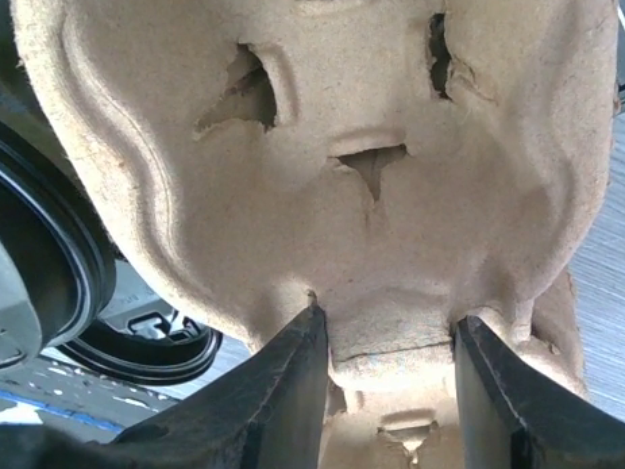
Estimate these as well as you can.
point (213,310) observed depth (cm) ... 14.8
range to point (147,187) (cm) ... 13.2
depth reading for point (18,356) (cm) ... 16.6
